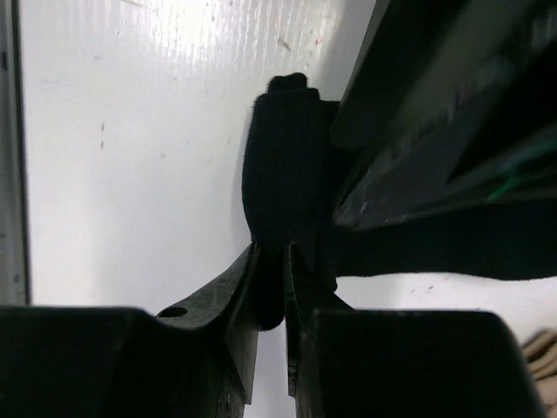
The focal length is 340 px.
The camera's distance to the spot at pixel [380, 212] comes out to 10.9 centimetres.
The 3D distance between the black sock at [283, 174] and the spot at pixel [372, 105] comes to 4.5 centimetres.
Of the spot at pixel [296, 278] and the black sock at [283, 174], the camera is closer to the spot at pixel [296, 278].
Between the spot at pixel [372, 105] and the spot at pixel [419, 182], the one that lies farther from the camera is the spot at pixel [372, 105].
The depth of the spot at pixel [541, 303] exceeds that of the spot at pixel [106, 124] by 3.4 centimetres.
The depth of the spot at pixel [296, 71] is 15.1 centimetres.
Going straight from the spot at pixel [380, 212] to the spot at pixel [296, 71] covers 7.9 centimetres.
